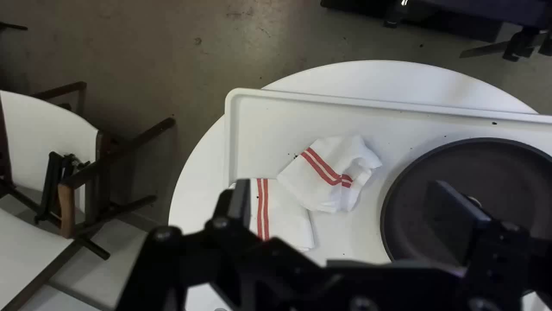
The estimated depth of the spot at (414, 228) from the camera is 0.63 m.
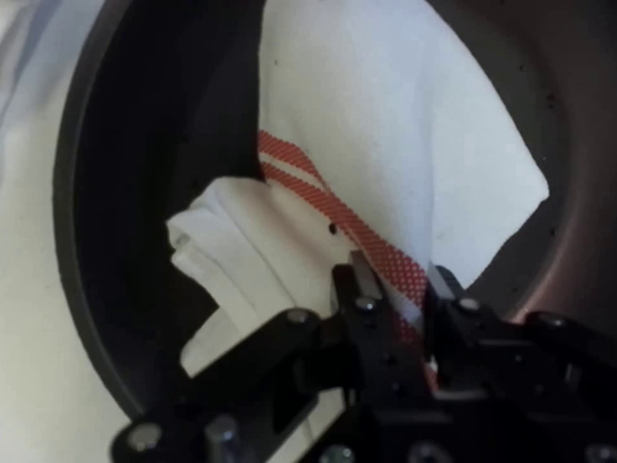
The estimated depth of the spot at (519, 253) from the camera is 0.29 m.
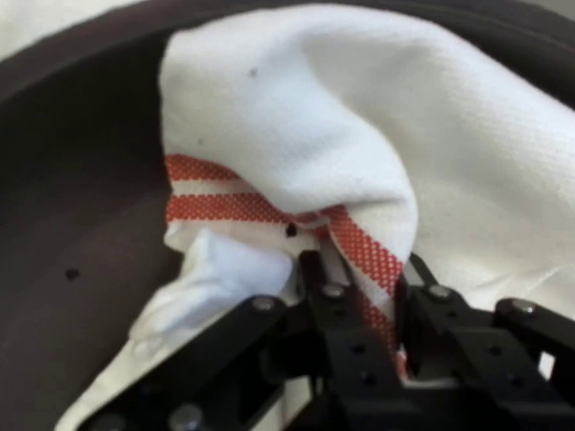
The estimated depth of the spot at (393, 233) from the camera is 0.14 m.
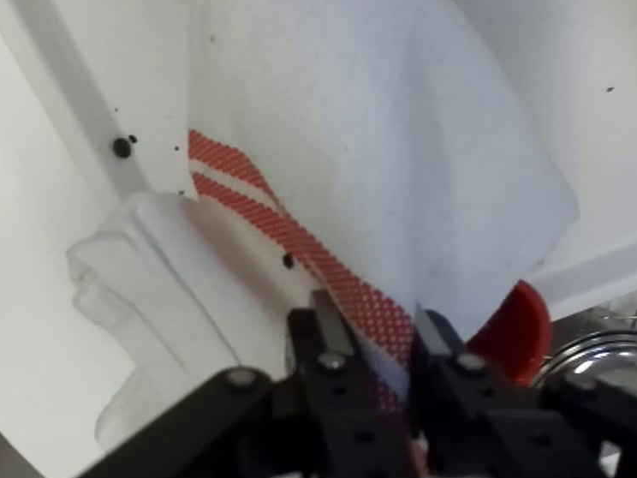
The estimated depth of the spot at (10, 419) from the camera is 0.42 m.
